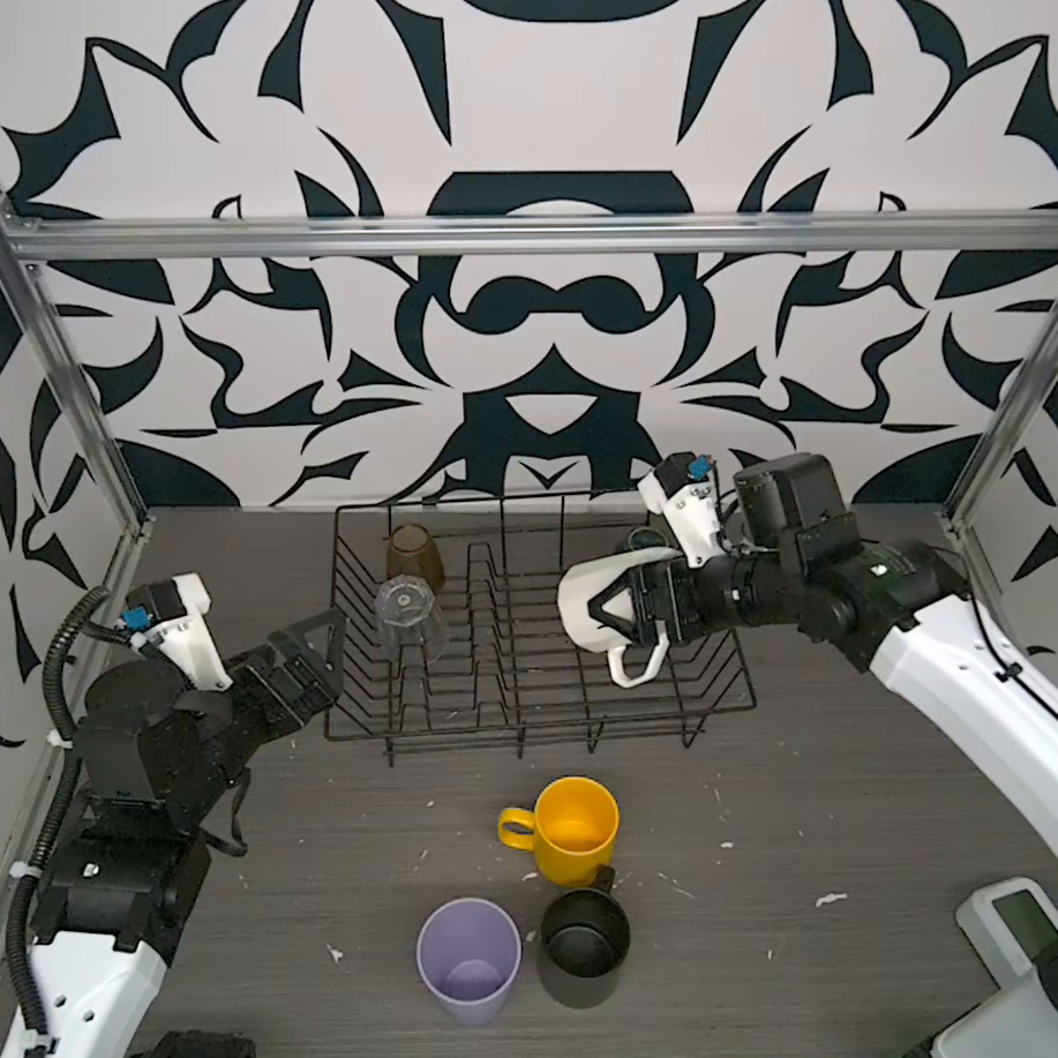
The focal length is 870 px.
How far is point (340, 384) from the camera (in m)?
1.126
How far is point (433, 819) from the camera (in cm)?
94.4
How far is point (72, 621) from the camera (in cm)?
48.2
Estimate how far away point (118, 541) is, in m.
1.279
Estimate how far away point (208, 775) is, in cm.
59.2
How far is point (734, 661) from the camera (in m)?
0.950
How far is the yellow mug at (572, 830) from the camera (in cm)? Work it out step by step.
Real size ≈ 9.8 cm
Opposite edges: (535, 793), (608, 867)
Size in pixels = √((608 - 535)² + (867 - 793)²) = 104 px
Distance from the camera = focal length · real size / size in pixels = 870 · 9.8 / 104 = 82.0 cm
